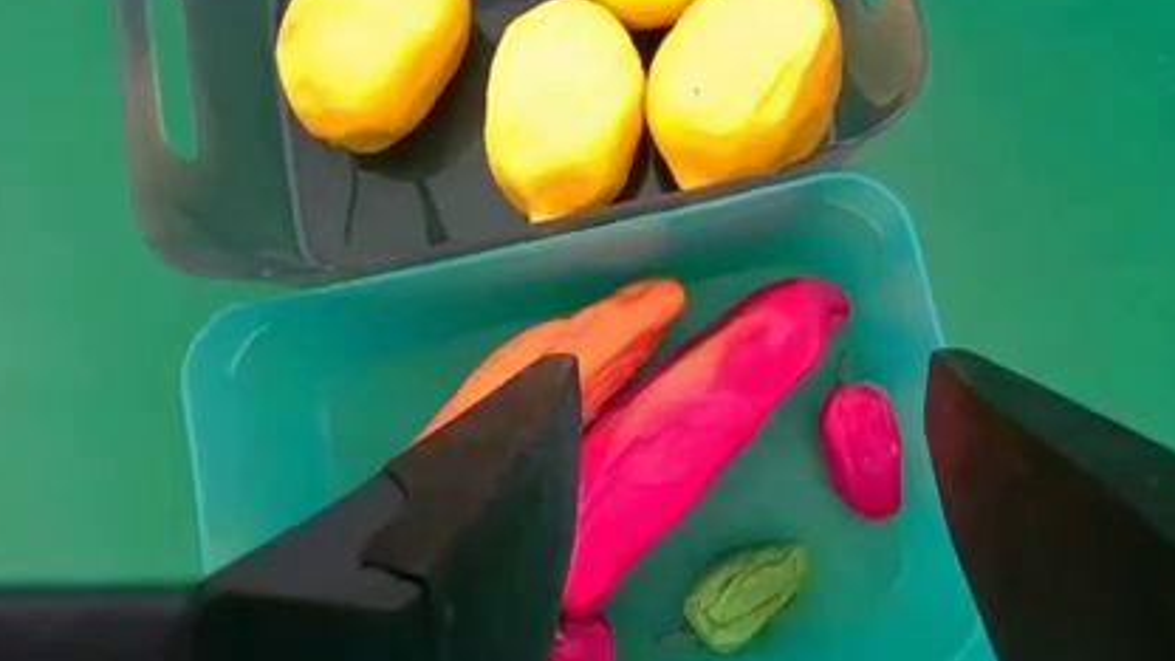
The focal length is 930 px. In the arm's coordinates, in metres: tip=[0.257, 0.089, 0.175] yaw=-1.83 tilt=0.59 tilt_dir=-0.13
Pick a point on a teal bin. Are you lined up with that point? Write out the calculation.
Teal bin: pixel (297, 444)
Going straight down, the gripper lands at: (740, 432)
Offset right in the picture ≈ -0.134 m
Offset up in the picture ≈ -0.005 m
Picture right, in the arm's axes = (cos(yaw), sin(yaw)) = (cos(-1.83), sin(-1.83)) = (-0.256, -0.967)
Picture up, in the arm's axes = (-sin(yaw), cos(yaw)) = (0.967, -0.256)
Move = offset right × picture right + offset up × picture up = -0.134 × (-0.256, -0.967) + (-0.005) × (0.967, -0.256) = (0.029, 0.131) m
Goal = tip + move = (0.257, 0.089) + (0.029, 0.131) = (0.286, 0.220) m
Length of the move = √(0.029² + 0.131²) = 0.134 m
Lined up (within 0.02 m)? 0.134 ≥ 0.02, so no
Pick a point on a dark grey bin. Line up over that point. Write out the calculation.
Dark grey bin: pixel (213, 159)
Going straight down, the gripper lands at: (740, 432)
Offset right in the picture ≈ -0.155 m
Offset up in the picture ≈ 0.078 m
Picture right, in the arm's axes = (cos(yaw), sin(yaw)) = (cos(-1.83), sin(-1.83)) = (-0.256, -0.967)
Picture up, in the arm's axes = (-sin(yaw), cos(yaw)) = (0.967, -0.256)
Move = offset right × picture right + offset up × picture up = -0.155 × (-0.256, -0.967) + 0.078 × (0.967, -0.256) = (0.115, 0.130) m
Goal = tip + move = (0.257, 0.089) + (0.115, 0.130) = (0.372, 0.219) m
Length of the move = √(0.115² + 0.130²) = 0.174 m
Lined up before the move (within 0.02 m)? 0.174 ≥ 0.02, so no
